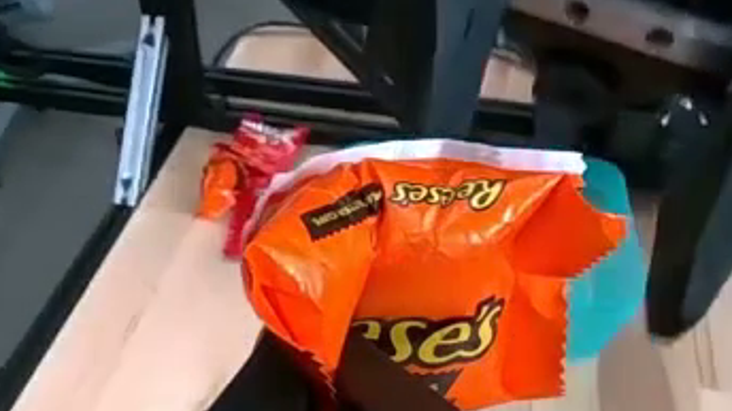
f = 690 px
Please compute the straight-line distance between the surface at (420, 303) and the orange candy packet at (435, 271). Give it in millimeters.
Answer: 6mm
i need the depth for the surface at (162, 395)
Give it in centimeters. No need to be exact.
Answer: 42cm
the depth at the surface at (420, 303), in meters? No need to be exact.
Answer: 0.11m
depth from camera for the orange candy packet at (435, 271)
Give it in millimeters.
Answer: 106mm
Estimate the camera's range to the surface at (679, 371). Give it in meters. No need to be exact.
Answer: 0.45m
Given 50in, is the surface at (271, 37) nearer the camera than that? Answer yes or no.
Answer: Yes
